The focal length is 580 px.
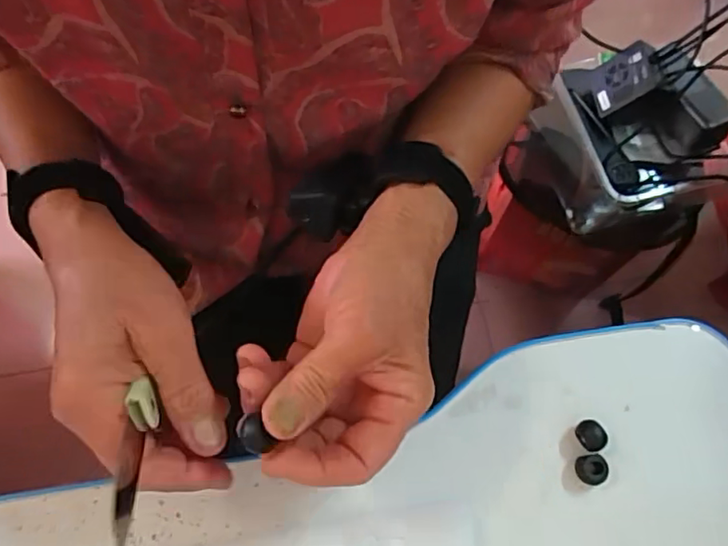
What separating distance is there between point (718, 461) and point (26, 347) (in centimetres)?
118.0

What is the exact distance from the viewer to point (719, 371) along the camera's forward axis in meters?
0.36

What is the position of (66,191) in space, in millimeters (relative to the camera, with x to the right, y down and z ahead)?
(-151, -41, 290)

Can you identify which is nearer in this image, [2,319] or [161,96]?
[161,96]

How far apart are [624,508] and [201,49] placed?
341mm

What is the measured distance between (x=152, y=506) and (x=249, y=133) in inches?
8.68

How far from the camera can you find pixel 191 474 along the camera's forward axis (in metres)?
0.26

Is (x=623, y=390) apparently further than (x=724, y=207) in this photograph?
No

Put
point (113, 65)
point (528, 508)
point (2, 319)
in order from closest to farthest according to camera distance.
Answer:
point (113, 65) < point (528, 508) < point (2, 319)

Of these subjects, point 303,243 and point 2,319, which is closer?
point 303,243

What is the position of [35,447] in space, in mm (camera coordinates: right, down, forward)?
(-605, 321, 1058)

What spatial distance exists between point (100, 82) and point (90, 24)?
39 mm

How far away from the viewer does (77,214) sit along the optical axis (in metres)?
0.28

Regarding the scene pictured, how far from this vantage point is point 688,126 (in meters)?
0.76

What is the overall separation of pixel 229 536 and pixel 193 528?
2.1 cm

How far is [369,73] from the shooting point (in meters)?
0.31

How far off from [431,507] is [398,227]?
15.9cm

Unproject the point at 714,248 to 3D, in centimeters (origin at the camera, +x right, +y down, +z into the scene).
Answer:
(65.2, -4.6, 108.2)

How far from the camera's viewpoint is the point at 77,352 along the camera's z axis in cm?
24.7

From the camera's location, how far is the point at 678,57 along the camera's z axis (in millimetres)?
733

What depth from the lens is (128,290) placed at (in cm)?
26.4

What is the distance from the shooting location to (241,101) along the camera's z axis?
1.064 ft

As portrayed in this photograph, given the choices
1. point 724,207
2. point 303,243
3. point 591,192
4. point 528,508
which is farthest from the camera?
point 724,207
